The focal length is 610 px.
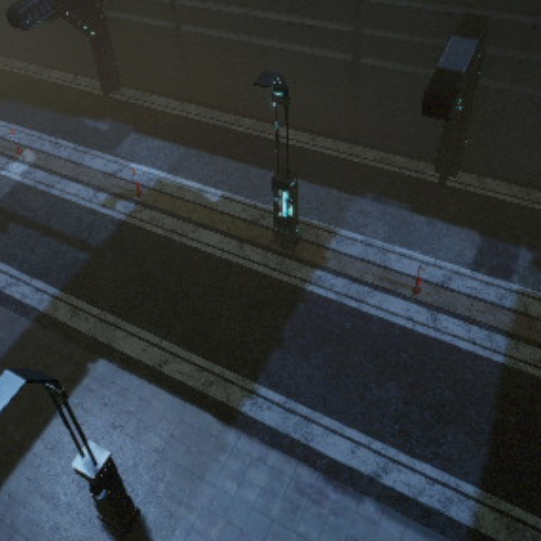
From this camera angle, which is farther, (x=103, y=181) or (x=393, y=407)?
(x=103, y=181)

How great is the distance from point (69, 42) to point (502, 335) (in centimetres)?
1740

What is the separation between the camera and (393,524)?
12.3m

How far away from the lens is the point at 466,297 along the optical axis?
1536 centimetres

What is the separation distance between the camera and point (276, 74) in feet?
38.8

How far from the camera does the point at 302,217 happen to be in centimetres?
1714

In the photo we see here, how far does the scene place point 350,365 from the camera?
14.3 m

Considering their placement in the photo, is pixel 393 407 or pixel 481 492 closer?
pixel 481 492

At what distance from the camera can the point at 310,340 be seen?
1469 cm

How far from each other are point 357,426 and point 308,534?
228 centimetres

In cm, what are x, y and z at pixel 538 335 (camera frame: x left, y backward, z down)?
(-572, -1471, 122)

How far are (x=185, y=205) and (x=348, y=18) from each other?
6937mm

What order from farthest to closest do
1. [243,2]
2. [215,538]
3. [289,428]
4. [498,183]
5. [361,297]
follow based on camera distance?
[498,183] > [243,2] > [361,297] > [289,428] > [215,538]

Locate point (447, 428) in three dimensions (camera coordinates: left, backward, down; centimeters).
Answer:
(-336, -1343, 293)

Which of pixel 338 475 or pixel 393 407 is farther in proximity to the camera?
pixel 393 407

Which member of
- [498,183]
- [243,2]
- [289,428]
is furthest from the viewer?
[498,183]

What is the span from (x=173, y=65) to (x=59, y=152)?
16.2 ft

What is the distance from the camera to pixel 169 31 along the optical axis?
18617 millimetres

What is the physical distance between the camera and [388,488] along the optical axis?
41.7 feet

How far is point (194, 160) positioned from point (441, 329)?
8.70 metres

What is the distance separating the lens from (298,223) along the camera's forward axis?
16994mm

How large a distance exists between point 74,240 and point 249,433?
733cm

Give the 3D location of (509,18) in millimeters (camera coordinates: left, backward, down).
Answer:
(-5557, -14189, -5962)
